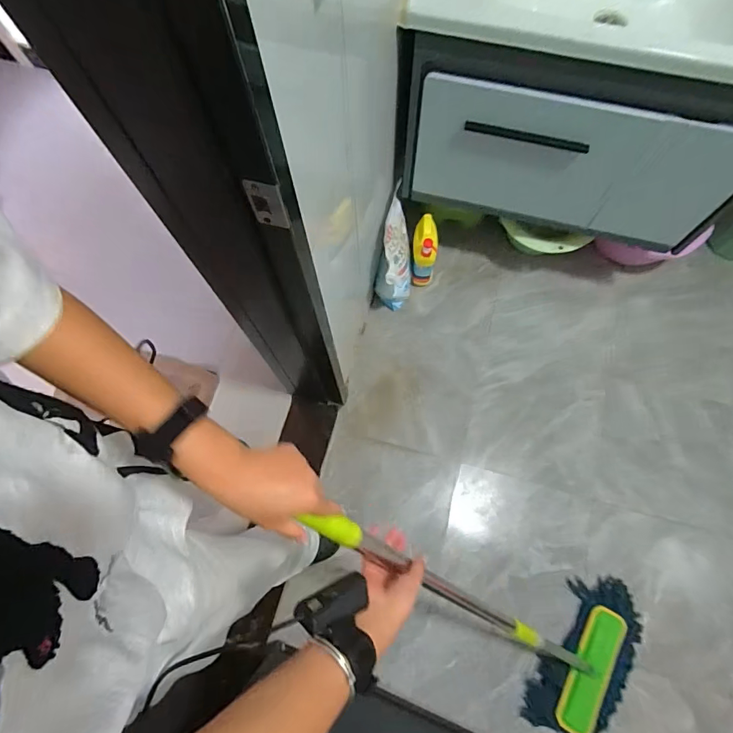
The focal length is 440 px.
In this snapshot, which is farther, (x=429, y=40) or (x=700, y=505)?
(x=700, y=505)

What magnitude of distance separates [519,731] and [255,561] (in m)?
1.019

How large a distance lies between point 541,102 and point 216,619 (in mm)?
1084

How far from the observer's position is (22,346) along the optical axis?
0.313m

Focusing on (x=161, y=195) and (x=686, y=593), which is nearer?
(x=161, y=195)

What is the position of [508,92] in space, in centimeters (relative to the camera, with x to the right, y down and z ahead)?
(29.6, -57.1, 91.4)

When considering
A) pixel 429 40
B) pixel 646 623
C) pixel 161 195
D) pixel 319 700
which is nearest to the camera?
pixel 319 700

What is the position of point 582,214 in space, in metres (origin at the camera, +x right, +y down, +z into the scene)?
(0.585, -0.411, 1.190)

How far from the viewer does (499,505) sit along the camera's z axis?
134.5cm

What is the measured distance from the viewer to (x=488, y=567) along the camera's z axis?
1294 millimetres

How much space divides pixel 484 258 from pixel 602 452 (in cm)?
74.6

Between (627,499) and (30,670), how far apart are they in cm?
152.7

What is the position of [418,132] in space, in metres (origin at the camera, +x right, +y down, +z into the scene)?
(0.127, -0.569, 1.070)

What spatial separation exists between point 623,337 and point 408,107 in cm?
102.7

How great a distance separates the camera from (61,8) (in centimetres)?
31.8

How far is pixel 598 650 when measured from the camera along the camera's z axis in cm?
116.5

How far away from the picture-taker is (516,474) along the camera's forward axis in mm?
1372

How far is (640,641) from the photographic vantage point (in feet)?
4.044

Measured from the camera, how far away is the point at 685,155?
94.7 cm

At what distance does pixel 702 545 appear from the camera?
1332 mm

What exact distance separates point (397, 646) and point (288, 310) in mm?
1020

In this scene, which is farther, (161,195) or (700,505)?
(700,505)

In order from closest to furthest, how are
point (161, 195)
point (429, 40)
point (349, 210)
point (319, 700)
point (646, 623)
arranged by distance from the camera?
point (319, 700)
point (161, 195)
point (429, 40)
point (349, 210)
point (646, 623)
